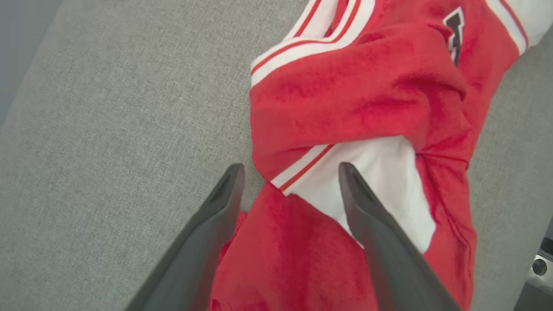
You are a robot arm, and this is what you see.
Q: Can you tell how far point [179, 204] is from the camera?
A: 17.7 centimeters
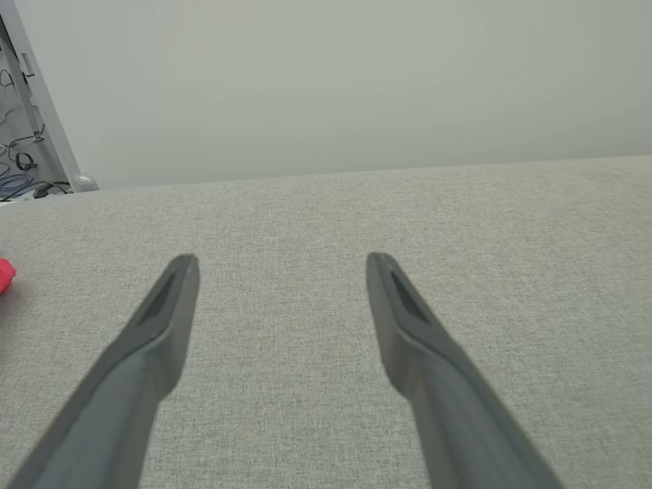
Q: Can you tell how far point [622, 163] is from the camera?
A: 49.9 centimeters
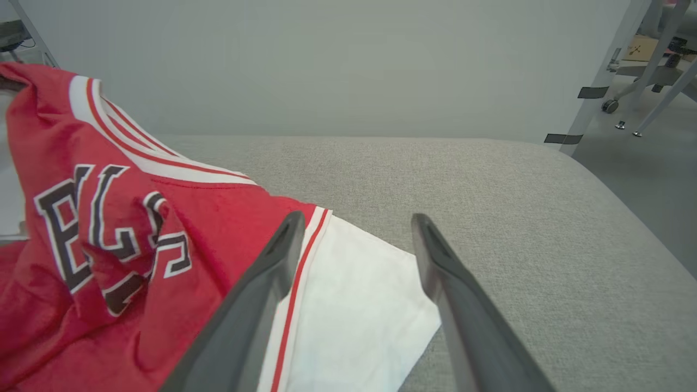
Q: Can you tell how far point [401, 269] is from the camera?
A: 20.8 centimeters
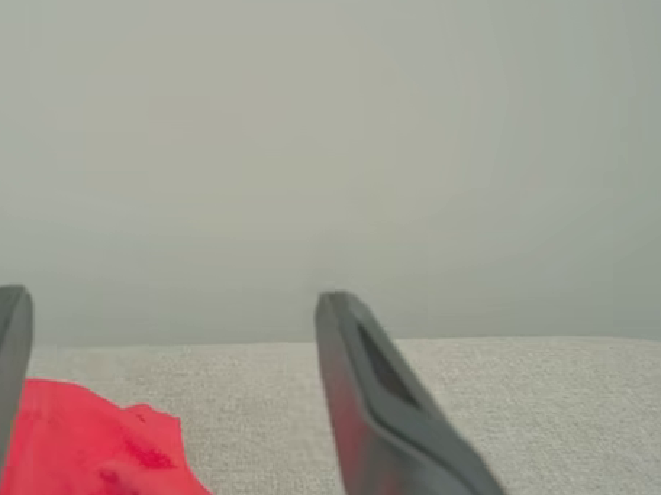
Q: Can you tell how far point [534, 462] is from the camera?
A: 39.3 centimeters
